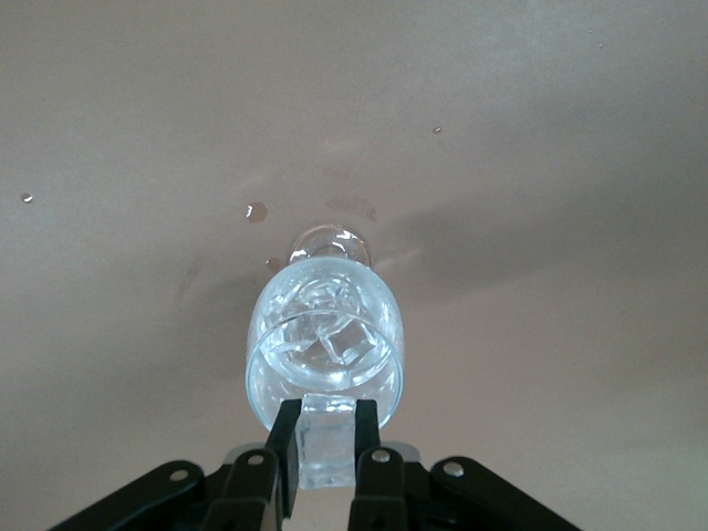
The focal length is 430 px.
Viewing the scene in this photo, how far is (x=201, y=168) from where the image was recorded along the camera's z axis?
0.340 metres

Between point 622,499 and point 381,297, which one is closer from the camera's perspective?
point 381,297

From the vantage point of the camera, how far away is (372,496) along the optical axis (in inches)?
3.74

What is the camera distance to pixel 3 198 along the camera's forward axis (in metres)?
0.340

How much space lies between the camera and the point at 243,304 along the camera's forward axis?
0.370 meters

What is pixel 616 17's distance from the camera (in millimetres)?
322

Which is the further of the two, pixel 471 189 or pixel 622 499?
pixel 622 499

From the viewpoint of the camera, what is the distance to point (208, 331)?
375 millimetres

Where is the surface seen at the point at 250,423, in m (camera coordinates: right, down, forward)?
(-0.100, 0.146, 0.401)

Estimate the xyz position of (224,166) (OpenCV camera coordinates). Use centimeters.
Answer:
(-10.5, -8.0, 34.0)

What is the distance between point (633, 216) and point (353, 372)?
31.5 cm

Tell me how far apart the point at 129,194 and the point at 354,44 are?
21.2 cm

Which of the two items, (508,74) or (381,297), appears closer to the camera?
(381,297)

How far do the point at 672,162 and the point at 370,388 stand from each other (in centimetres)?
34.2

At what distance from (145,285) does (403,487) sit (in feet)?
1.064

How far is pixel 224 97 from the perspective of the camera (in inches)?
12.88

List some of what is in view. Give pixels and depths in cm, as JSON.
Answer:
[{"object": "ice cube", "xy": [325, 447], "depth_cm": 14.4}]

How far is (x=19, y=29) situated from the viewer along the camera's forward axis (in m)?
0.310
